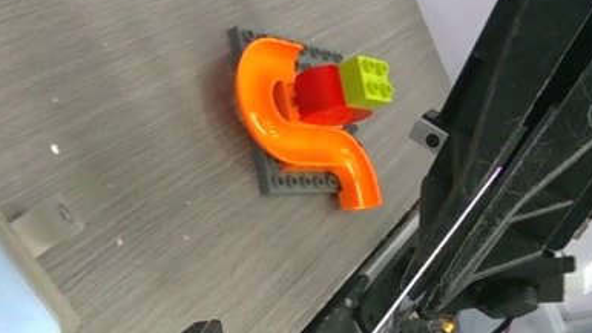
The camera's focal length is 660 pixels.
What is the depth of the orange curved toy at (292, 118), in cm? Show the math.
True size: about 15.5 cm
Edge pixels: (248, 46), (348, 210)
Size in the image = sqrt((348 - 248)^2 + (210 - 46)^2) = 192 px
Depth = focal length * true size / size in the image = 660 * 15.5 / 192 = 53.3 cm
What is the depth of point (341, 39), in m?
0.616
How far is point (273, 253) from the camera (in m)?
0.485
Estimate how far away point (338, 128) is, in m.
0.566
